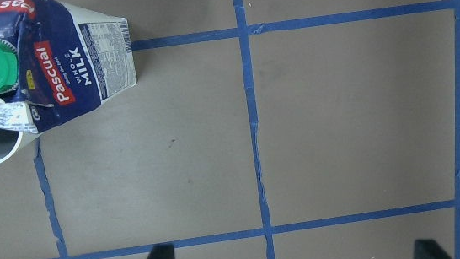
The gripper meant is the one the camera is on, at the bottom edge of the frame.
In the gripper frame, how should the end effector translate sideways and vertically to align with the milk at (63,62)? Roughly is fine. 16 centimeters to the left and 8 centimeters up
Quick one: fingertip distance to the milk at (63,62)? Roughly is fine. 22 centimeters
